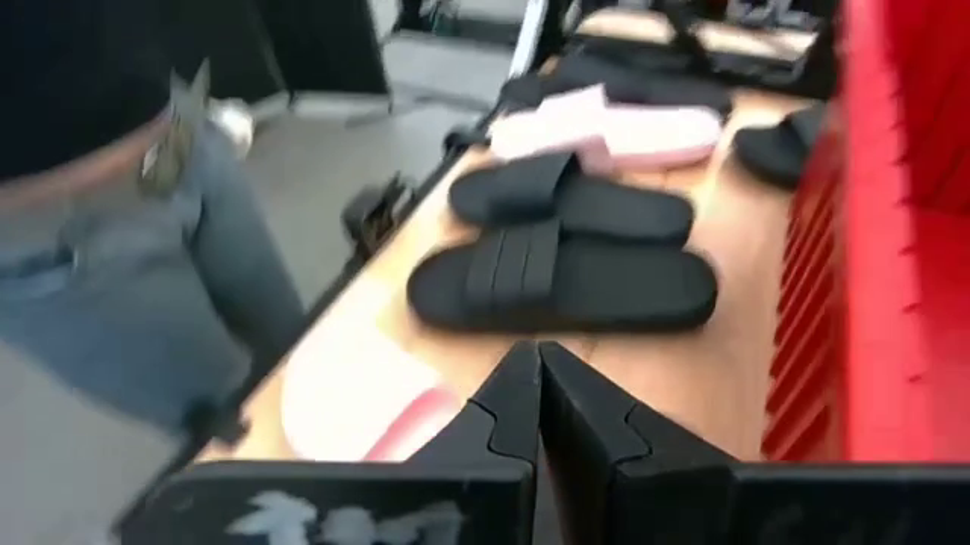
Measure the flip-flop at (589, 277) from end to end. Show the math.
Actual span ≈ 25.0 cm
Opposite edges: (411, 277), (714, 277)
Span in pixels = 714 - 411 = 303 px
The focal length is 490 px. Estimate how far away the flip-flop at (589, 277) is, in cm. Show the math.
Depth = focal length · actual span / span in pixels = 490 · 25.0 / 303 = 40.4 cm
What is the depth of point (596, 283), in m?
0.409
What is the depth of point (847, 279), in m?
0.187
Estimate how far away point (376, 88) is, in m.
2.177
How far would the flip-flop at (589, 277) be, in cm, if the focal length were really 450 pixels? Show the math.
Depth = focal length · actual span / span in pixels = 450 · 25.0 / 303 = 37.1 cm
